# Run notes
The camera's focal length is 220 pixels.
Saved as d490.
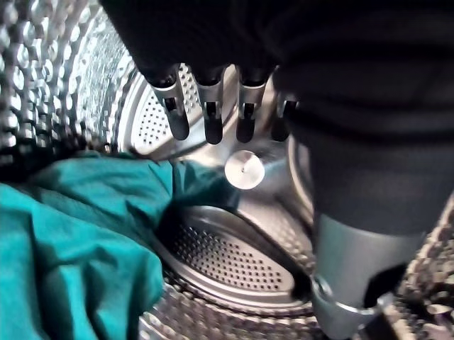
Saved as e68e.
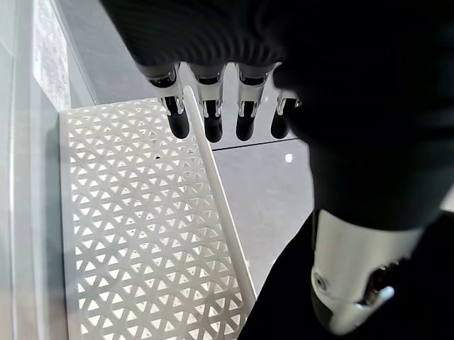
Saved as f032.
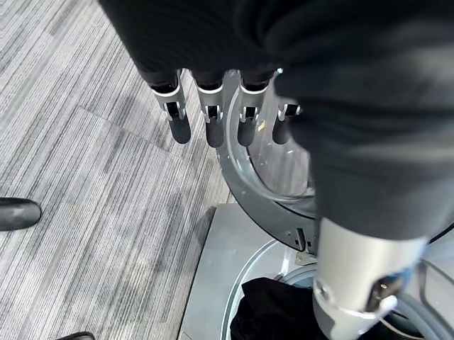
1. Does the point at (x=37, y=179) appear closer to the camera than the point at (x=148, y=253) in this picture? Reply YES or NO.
YES
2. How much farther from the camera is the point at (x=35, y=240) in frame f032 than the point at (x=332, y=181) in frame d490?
394 millimeters
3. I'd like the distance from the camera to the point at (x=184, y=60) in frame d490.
83 millimeters
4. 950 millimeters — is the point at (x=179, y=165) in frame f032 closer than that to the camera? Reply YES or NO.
YES
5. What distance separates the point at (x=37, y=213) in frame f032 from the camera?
462 millimeters
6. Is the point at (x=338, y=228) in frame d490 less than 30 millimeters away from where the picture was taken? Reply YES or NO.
NO
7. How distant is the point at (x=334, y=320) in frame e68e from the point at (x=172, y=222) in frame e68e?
131 millimeters
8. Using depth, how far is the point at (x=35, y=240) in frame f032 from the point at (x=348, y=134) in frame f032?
615 millimeters
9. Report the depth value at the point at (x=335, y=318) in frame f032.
121 millimeters
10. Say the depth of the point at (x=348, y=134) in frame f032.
55 millimeters
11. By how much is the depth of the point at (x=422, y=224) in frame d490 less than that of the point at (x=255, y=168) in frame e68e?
722 millimeters
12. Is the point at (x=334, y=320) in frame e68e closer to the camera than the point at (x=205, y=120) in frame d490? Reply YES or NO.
YES
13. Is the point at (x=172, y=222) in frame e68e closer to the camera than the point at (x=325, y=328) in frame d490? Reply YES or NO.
NO
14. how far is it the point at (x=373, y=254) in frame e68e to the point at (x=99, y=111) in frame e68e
247 millimeters
